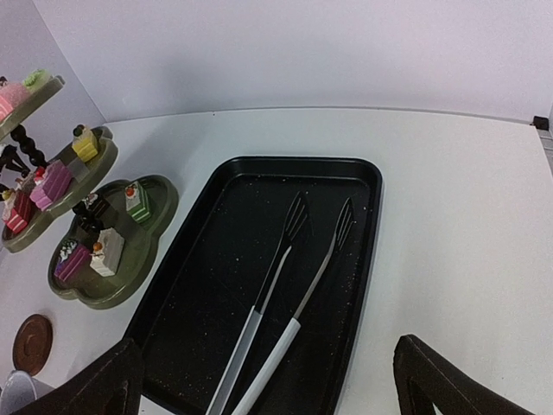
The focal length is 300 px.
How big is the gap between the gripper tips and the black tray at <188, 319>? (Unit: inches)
approximately 9.9 in
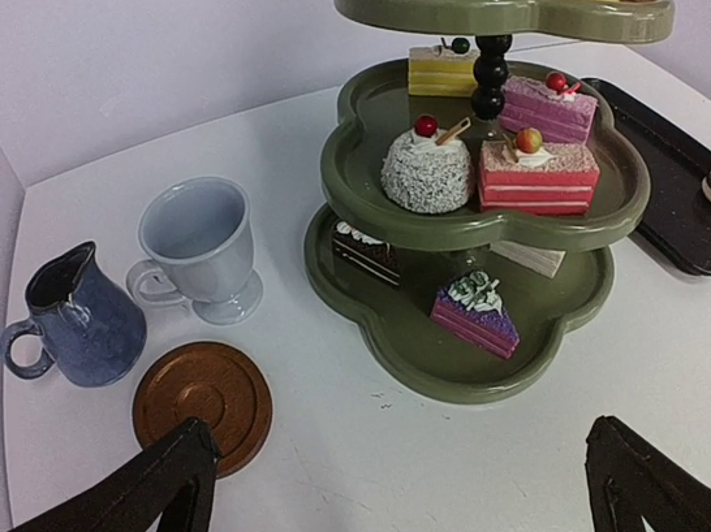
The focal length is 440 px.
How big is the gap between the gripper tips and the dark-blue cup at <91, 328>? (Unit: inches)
approximately 11.5 in
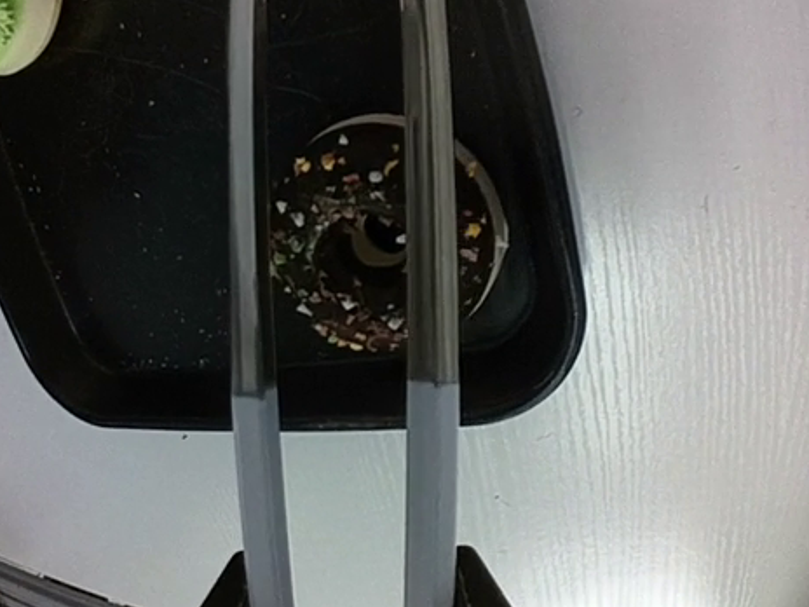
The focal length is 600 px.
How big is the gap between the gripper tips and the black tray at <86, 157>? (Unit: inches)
approximately 7.7 in
